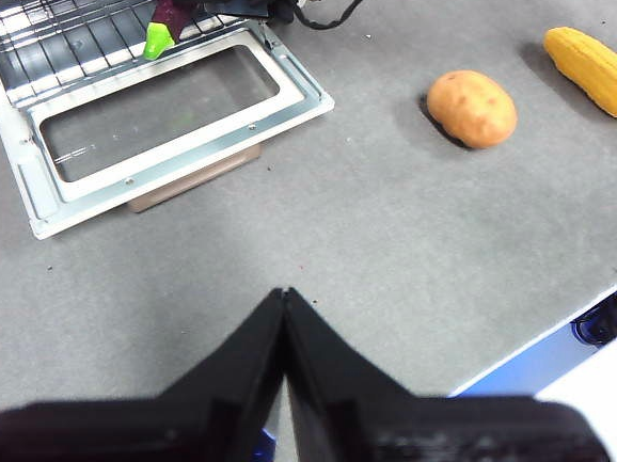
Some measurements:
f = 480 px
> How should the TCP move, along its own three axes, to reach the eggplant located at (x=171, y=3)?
left 4.2 inches, up 3.5 inches, forward 15.5 inches
